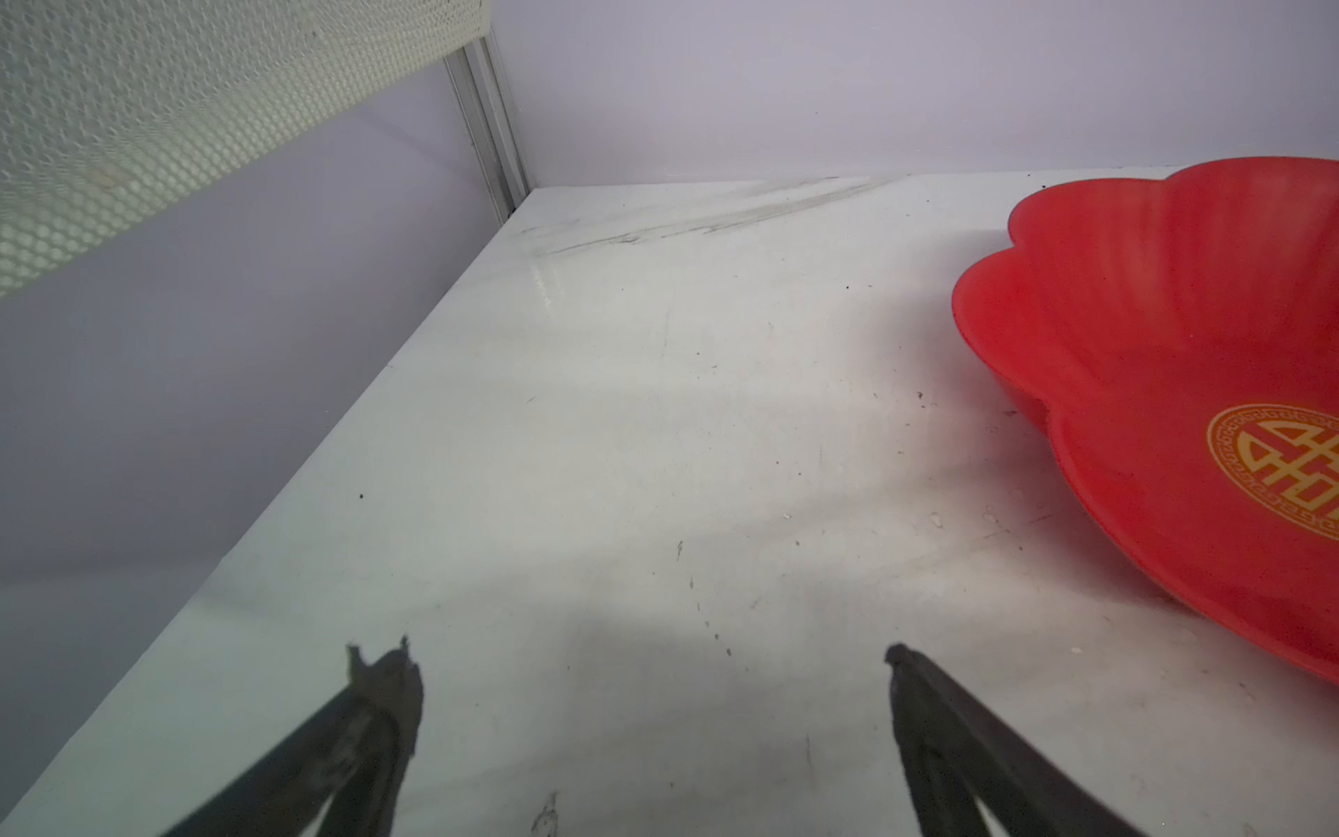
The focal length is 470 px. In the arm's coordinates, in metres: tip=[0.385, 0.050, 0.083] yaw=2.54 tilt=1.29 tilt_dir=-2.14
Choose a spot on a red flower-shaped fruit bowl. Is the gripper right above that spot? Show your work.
Red flower-shaped fruit bowl: pixel (1151, 321)
Where the gripper would land: (685, 769)
Error right in the picture ≈ 0.217 m
Error up in the picture ≈ 0.140 m
Picture right, in the arm's axes = (cos(yaw), sin(yaw)) = (cos(2.54), sin(2.54)) = (-0.824, 0.566)
Picture up, in the arm's axes = (-sin(yaw), cos(yaw)) = (-0.566, -0.824)
Move = error right × picture right + error up × picture up = 0.217 × (-0.824, 0.566) + 0.140 × (-0.566, -0.824) = (-0.258, 0.007) m
New position = tip + move = (0.385, 0.050) + (-0.258, 0.007) = (0.127, 0.057) m
Length of the move = √((-0.258)² + 0.007²) = 0.258 m
Lined up (within 0.02 m)? 0.258 ≥ 0.02, so no
